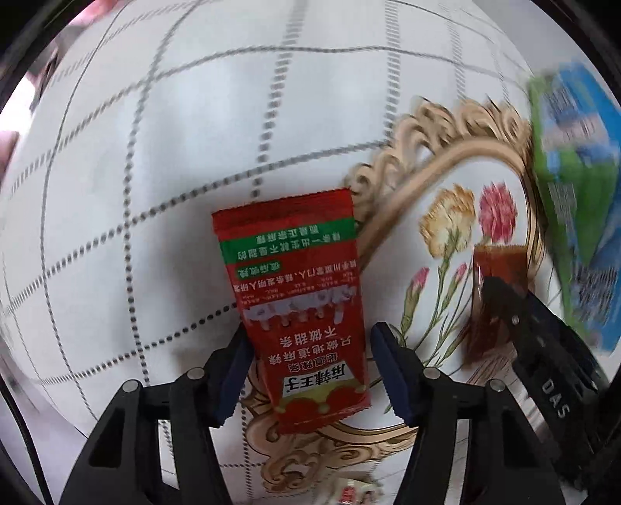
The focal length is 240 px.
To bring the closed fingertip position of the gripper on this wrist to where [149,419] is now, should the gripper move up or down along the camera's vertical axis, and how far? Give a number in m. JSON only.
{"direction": "down", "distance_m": 0.022}

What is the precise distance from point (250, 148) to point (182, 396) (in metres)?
0.090

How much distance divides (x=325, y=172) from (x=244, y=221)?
37 millimetres

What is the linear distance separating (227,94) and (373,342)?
12.5cm

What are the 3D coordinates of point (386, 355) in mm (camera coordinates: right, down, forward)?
(31, 38, 90)

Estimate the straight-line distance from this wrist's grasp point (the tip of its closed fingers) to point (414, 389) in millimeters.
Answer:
72

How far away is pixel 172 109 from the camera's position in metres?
0.067

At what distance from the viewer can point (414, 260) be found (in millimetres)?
108

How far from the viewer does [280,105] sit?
7.8 cm

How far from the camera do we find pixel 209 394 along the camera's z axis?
0.066 meters

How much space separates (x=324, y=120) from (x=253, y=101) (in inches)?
1.16

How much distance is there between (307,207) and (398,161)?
4.9 cm

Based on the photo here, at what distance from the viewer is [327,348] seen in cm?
10.0

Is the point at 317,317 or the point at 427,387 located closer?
the point at 427,387

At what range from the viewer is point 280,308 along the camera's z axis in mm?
91

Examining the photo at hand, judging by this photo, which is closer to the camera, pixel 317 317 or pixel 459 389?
pixel 459 389

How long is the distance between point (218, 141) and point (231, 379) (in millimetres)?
89

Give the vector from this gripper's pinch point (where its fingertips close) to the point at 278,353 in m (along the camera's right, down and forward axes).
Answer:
(-0.014, 0.004, -0.034)

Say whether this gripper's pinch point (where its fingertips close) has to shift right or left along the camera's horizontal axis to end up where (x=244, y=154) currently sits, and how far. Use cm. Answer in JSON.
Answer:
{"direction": "left", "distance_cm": 2.5}

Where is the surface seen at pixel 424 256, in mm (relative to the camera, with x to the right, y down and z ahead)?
(55, -3, 109)

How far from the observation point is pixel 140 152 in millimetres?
68

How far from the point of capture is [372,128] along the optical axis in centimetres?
8.9

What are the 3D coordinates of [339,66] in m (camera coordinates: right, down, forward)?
(0.012, -0.087, 0.078)

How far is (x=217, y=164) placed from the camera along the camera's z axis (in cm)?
7.9
